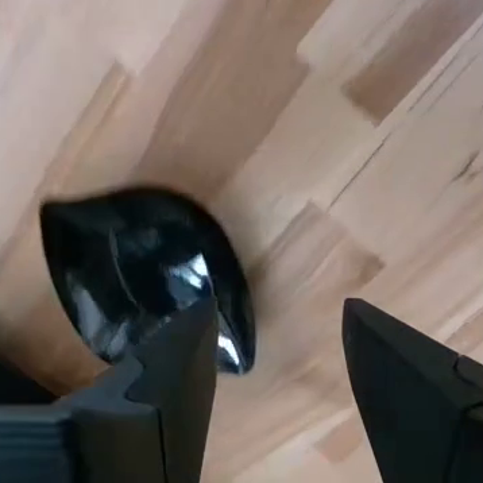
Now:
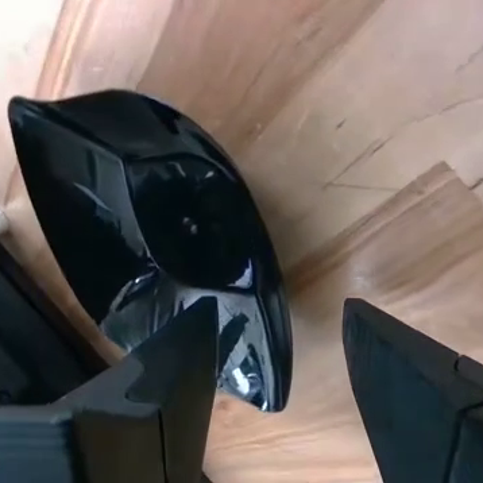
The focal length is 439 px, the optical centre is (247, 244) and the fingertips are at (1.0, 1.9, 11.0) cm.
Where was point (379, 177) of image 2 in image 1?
[276, 223]
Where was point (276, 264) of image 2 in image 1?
[237, 273]
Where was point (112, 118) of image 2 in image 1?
[127, 206]
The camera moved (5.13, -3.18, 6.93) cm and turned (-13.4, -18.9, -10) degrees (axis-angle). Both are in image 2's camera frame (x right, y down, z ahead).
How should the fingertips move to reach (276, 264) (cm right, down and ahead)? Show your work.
In image 1: (237, 273)
Lens distortion: small
With the camera's turn undone = (237, 273) rotated by (13.4, 18.9, 10) degrees = (391, 179)
Shift in x = 391 - 276 = 115 px
Pixels from centre = 391 - 247 = 144 px
Depth = (focal length * move right - pixels from centre * move ahead) / shift = (439 * 5.13 - 144 * 6.93) / 115 = (2252.07 - 997.92) / 115 = 1254.15 / 115 = 10.9 cm
Right of the camera = (x - centre x) * depth / focal length = (276 - 247) * 10.9 / 439 = 0.7 cm
Down from the camera = (y - centre y) * depth / focal length = (264 - 244) * 10.9 / 439 = 0.5 cm
Offset = (right, down, depth) - fingertips = (0.7, 0.5, 10.9) - (1.0, 1.9, 11.0) = (-0.3, -1.4, -0.1) cm
Between the fingers? maybe
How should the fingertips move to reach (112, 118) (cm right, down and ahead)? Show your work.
In image 1: (127, 206)
Lens distortion: small
With the camera's turn undone = (127, 206) rotated by (13.4, 18.9, 10) degrees = (290, 93)
Shift in x = 290 - 112 = 178 px
Pixels from centre = 290 - 247 = 43 px
Depth = (focal length * move right - pixels from centre * move ahead) / shift = (439 * 5.13 - 43 * 6.93) / 178 = (2252.07 - 297.99) / 178 = 1954.08 / 178 = 11.0 cm
Right of the camera = (x - centre x) * depth / focal length = (112 - 247) * 11.0 / 439 = -3.4 cm
Down from the camera = (y - centre y) * depth / focal length = (118 - 244) * 11.0 / 439 = -3.2 cm
Offset = (right, down, depth) - fingertips = (-3.4, -3.2, 11.0) - (1.0, 1.9, 11.0) = (-4.4, -5.1, 0.0) cm
Between the fingers? no
